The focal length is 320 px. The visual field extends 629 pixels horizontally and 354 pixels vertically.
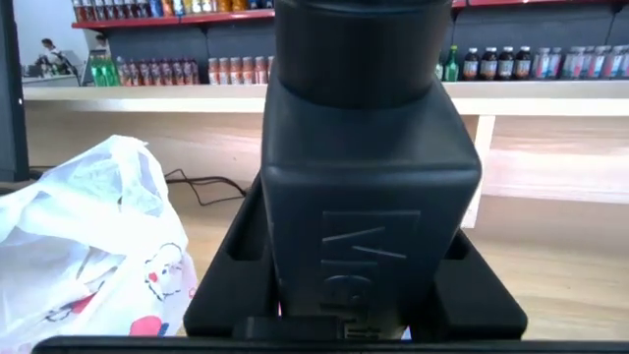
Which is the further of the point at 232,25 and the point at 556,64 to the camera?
the point at 232,25

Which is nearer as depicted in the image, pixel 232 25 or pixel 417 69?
pixel 417 69

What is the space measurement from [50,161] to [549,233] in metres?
0.878

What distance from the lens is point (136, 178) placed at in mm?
398

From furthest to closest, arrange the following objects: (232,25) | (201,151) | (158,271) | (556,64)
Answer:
(232,25)
(556,64)
(201,151)
(158,271)

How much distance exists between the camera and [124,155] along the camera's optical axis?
15.57 inches

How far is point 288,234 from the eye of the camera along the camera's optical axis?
2.40 inches

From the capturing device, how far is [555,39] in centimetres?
166.7

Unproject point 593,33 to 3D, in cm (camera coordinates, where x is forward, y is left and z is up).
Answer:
(162.1, -142.0, 73.7)

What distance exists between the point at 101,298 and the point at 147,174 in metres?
0.150

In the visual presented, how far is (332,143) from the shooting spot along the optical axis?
0.181 feet

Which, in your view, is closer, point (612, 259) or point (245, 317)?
point (245, 317)

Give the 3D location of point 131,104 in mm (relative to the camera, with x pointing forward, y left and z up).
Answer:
(496, 284, 115)

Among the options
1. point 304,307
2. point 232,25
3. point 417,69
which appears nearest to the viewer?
point 417,69

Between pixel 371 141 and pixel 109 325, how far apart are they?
0.311 m

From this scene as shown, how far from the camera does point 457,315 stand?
0.221 ft

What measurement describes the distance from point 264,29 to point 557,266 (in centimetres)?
190.0

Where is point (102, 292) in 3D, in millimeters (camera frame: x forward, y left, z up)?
(298, 197, -107)

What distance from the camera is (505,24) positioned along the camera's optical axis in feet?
5.509

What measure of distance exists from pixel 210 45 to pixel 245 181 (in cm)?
167.5

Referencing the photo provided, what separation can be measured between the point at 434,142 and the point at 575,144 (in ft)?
1.667

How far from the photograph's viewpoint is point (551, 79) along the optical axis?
1.583 metres

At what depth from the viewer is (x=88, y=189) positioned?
395 mm
